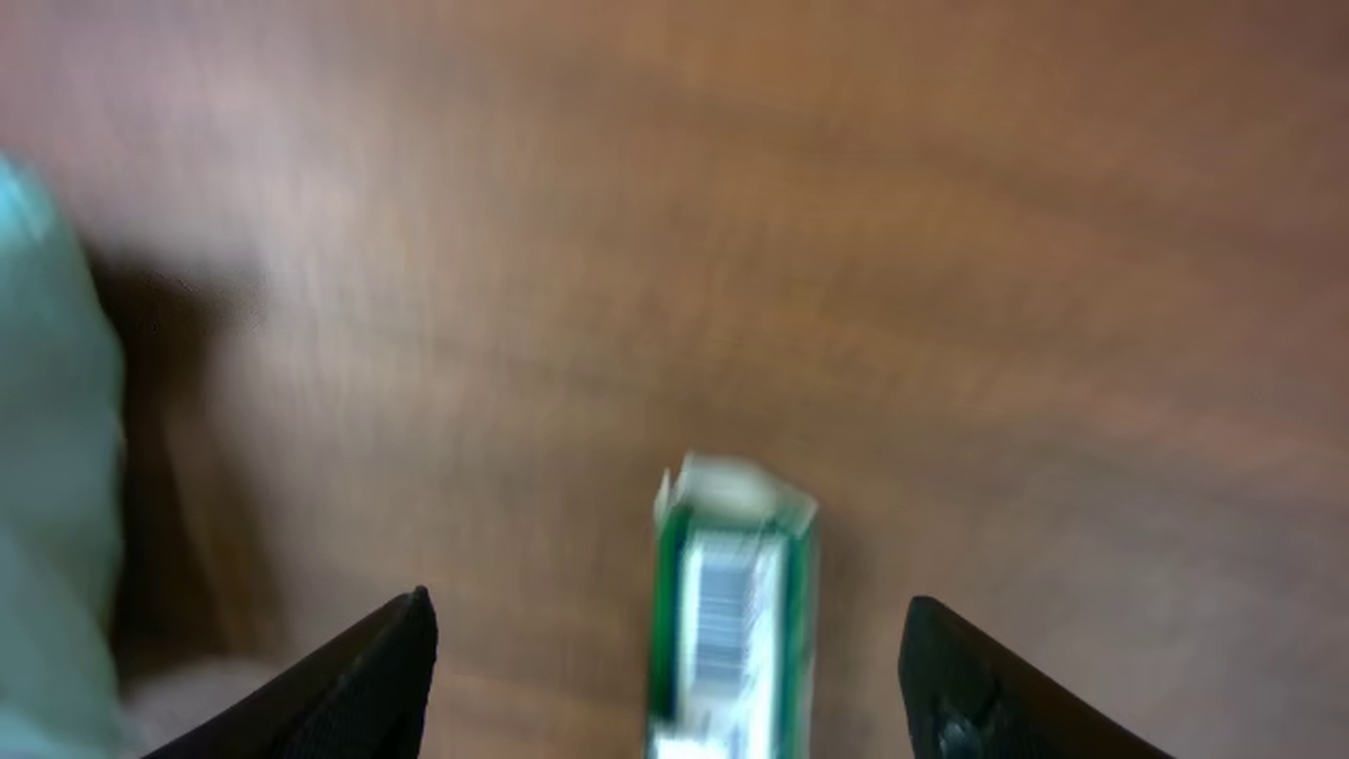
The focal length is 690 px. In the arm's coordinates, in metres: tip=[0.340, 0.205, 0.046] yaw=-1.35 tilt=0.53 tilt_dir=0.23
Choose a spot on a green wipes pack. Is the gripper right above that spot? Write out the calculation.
Green wipes pack: pixel (751, 671)
Where the gripper would land: (668, 569)
Error right in the picture ≈ 0.016 m
Error up in the picture ≈ -0.018 m
Picture right, in the arm's axes = (cos(yaw), sin(yaw)) = (cos(-1.35), sin(-1.35)) = (0.219, -0.976)
Picture up, in the arm's axes = (-sin(yaw), cos(yaw)) = (0.976, 0.219)
Move = error right * picture right + error up * picture up = 0.016 * (0.219, -0.976) + (-0.018) * (0.976, 0.219) = (-0.014, -0.020) m
Goal = tip + move = (0.340, 0.205) + (-0.014, -0.020) = (0.326, 0.185) m
Length of the move = sqrt((-0.014)^2 + (-0.020)^2) = 0.024 m
Lined up (within 0.02 m)? 0.024 >= 0.02, so no
